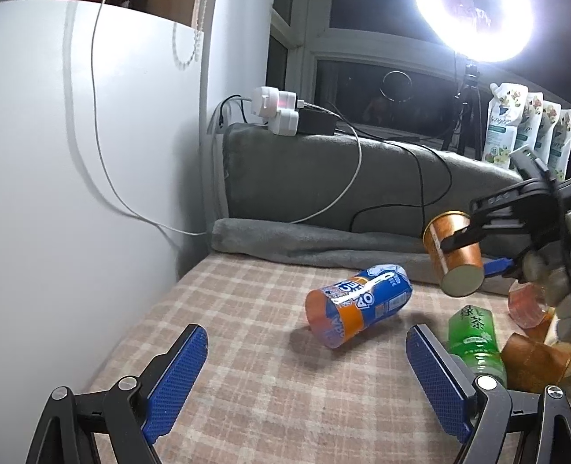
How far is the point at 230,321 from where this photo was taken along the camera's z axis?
0.307 metres

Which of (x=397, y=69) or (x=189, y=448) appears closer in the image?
(x=189, y=448)

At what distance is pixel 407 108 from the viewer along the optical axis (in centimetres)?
101.9

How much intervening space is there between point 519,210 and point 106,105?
0.441 meters

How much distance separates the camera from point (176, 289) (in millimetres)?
361

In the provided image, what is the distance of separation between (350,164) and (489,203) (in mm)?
246

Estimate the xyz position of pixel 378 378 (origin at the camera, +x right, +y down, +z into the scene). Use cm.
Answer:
(9.3, 14.7, 23.3)

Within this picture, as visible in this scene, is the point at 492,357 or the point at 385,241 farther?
the point at 385,241

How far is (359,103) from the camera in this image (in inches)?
42.25

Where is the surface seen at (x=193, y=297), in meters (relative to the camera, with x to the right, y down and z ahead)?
(-0.126, 0.087, 0.347)

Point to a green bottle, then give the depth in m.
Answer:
[477,338], 0.199 m

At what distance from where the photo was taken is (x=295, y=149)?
0.422 m

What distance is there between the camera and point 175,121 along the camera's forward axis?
0.385 m

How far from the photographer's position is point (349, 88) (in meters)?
1.054

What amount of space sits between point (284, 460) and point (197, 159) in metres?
0.468

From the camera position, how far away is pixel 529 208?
0.530 feet

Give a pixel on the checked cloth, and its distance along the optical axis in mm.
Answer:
(268, 400), 210 mm

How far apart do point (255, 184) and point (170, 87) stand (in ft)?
0.730

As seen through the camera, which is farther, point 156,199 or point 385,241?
point 385,241
